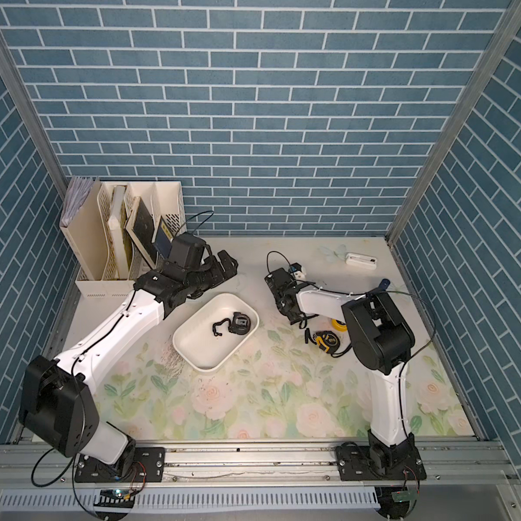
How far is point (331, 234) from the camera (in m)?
1.28
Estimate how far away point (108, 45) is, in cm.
77.8
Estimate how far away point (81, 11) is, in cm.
72.6
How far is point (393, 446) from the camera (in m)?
0.64
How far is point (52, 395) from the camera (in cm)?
47.2
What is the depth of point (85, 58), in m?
0.80
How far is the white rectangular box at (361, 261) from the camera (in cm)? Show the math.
Edge pixels: (344, 259), (378, 263)
True size ≈ 12.1 cm
Size in pixels = √((378 − 344)² + (263 − 259)²) = 34 px
Focal length ≈ 320 px
Depth = focal length × true size ÷ size in pixels = 320 × 12.1 ÷ 34 = 113.9 cm
